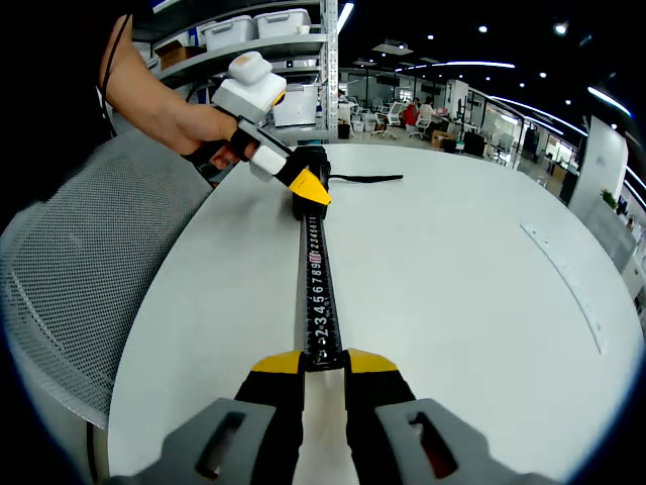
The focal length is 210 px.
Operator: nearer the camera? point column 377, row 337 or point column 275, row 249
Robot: point column 377, row 337
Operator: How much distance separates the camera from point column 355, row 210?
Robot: approx. 29.0 cm
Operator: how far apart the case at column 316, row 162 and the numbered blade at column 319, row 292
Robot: approx. 16.2 cm
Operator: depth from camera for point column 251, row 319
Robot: approx. 16.3 cm
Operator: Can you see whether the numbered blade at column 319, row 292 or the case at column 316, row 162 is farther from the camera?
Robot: the case
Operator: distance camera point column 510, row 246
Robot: approx. 23.1 cm
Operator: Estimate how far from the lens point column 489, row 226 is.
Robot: approx. 26.6 cm
